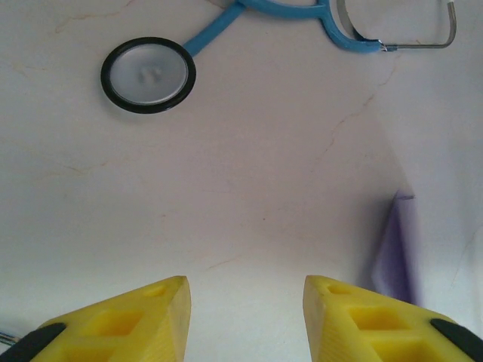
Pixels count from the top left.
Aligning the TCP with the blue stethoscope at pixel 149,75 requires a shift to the left.
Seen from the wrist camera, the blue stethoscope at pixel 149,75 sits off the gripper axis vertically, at 5.4 cm up.
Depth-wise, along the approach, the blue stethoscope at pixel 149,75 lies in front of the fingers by 9.3 cm.
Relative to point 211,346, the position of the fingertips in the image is higher.
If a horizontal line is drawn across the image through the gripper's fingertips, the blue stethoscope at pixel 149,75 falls above it.
